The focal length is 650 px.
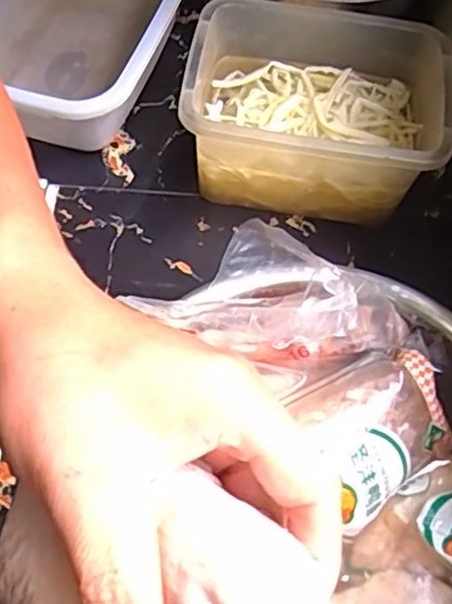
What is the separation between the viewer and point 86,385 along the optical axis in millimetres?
194

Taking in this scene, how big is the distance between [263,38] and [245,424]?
21.15 inches

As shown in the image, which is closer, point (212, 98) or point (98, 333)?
point (98, 333)

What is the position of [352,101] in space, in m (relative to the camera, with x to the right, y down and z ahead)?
(0.128, -0.204, 0.645)

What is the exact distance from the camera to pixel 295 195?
64.6cm

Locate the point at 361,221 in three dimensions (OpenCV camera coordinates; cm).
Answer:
(14.0, -8.6, 67.4)

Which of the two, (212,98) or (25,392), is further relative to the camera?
(212,98)

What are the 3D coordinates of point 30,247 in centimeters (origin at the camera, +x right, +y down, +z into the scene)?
(-6.8, -2.0, 22.6)

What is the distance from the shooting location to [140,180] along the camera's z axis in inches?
28.36

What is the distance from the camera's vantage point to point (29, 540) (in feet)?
0.671

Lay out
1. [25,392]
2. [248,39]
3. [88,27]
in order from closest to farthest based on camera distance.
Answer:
[25,392]
[248,39]
[88,27]

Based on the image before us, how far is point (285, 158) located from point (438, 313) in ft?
0.631

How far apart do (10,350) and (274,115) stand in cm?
51.3

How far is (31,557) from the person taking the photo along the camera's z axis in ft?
0.668

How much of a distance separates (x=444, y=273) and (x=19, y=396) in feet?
1.843

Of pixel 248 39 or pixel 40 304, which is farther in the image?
pixel 248 39

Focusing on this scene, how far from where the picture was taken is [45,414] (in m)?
0.188

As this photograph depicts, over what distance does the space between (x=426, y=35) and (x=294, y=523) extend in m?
0.519

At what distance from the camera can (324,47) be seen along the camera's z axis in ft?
2.083

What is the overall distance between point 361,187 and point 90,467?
48.7 centimetres

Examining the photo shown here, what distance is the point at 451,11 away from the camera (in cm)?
60.9

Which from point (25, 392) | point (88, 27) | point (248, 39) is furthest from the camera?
point (88, 27)

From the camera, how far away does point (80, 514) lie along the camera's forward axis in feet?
0.593
